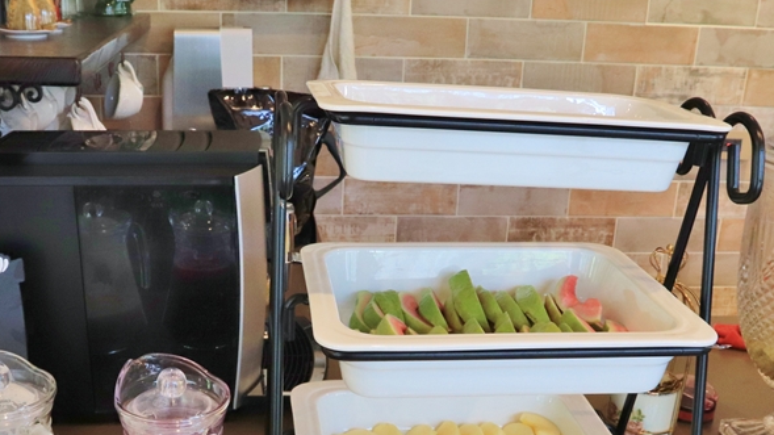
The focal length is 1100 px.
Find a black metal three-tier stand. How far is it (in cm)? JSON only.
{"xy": [281, 321], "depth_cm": 99.7}
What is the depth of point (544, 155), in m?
0.952
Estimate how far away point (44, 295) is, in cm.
120.0
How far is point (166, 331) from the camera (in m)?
1.220
